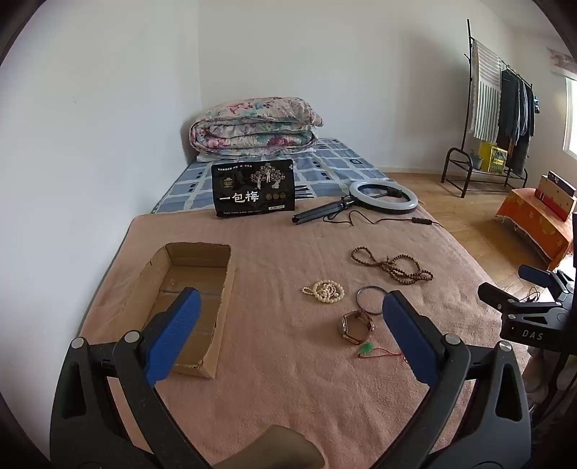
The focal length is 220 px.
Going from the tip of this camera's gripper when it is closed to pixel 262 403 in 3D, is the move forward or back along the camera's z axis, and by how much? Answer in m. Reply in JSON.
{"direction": "forward", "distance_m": 0.105}

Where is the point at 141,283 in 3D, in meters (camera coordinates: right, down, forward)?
(-0.280, 0.105, 0.345)

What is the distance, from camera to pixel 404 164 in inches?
73.07

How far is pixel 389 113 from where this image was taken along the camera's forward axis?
158.3cm

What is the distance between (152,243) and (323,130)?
4.961 feet

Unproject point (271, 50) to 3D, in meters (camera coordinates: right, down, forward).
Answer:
(-0.128, -1.291, 1.244)

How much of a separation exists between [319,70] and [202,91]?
88.5cm

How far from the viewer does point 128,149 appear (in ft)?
1.85

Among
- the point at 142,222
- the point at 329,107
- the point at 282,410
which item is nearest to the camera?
the point at 282,410

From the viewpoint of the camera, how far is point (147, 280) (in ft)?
1.19

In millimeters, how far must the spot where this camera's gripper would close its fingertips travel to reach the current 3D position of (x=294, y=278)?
316

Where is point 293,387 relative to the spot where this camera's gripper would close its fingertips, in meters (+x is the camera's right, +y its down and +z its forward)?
(0.006, 0.192, 0.126)

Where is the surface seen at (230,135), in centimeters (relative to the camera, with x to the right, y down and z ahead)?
(-32.0, -49.8, 110.7)

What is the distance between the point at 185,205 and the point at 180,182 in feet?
0.90

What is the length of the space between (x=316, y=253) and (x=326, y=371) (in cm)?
27.2

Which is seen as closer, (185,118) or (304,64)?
(185,118)

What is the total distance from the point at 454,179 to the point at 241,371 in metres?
2.42

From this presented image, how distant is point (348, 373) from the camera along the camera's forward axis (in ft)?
0.88

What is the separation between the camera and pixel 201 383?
25.3cm

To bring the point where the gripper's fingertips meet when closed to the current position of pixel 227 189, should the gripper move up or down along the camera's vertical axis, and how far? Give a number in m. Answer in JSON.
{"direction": "up", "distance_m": 0.142}

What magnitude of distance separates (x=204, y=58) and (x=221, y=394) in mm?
1824

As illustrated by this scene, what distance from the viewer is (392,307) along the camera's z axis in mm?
98

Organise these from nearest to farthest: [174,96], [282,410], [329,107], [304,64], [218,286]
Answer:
[282,410] < [218,286] < [174,96] < [304,64] < [329,107]

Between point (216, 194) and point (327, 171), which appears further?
point (327, 171)

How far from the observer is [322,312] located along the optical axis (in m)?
0.37

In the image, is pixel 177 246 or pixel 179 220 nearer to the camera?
pixel 177 246

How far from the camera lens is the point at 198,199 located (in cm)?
76.7
